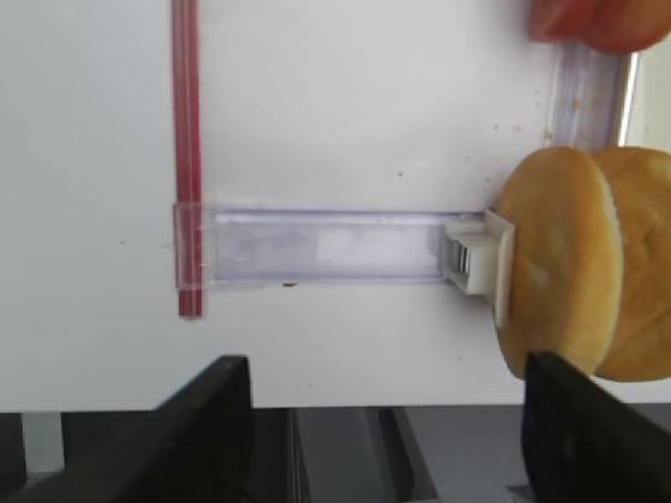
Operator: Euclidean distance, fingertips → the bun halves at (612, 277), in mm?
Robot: I'd put it at 98 millimeters.
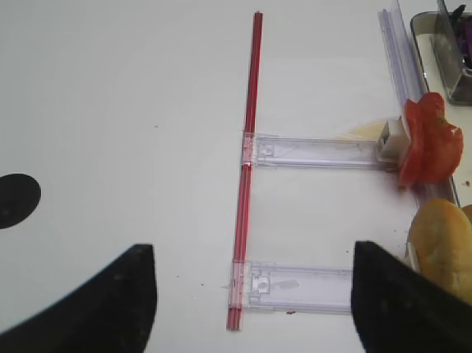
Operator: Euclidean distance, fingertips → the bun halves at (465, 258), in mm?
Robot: I'd put it at 173 millimeters.
